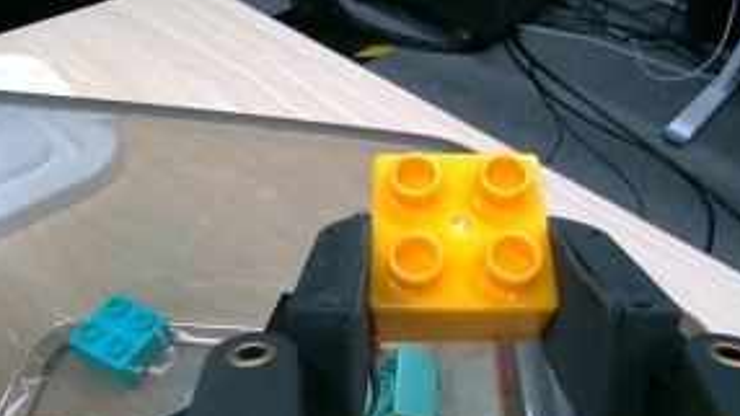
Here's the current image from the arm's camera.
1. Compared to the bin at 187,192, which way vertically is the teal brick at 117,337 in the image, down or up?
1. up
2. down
2. down
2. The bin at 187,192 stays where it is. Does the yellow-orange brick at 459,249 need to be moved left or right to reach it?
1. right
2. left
2. left
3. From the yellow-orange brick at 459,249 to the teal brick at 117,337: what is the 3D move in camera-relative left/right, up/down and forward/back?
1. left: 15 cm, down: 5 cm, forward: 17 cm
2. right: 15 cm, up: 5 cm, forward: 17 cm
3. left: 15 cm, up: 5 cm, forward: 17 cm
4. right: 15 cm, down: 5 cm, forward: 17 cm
1. left: 15 cm, down: 5 cm, forward: 17 cm
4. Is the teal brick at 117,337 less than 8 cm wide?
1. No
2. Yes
2. Yes
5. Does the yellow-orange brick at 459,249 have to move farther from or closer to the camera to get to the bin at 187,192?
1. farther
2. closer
1. farther
